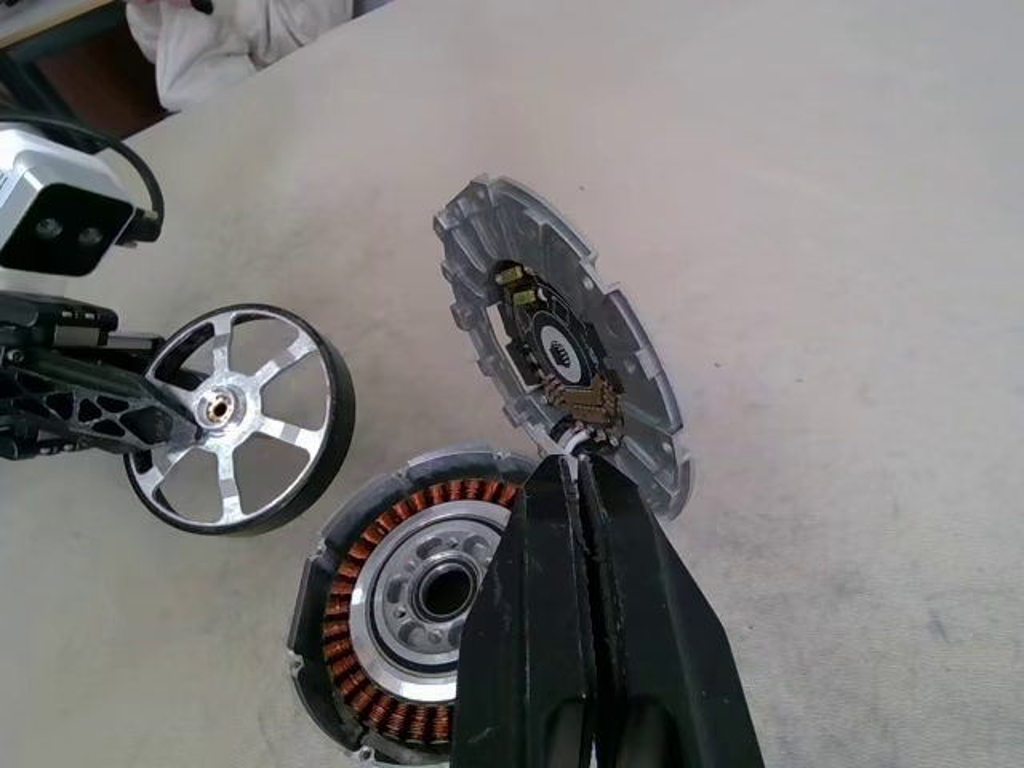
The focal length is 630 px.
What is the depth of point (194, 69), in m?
0.806
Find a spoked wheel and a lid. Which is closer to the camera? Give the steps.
Spoked wheel: at (226, 399), depth: about 20.3 cm
Lid: at (567, 352), depth: about 13.1 cm
Comparison: 13.1 < 20.3
Closer: lid
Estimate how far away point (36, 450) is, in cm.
20.6
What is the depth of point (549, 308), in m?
0.127
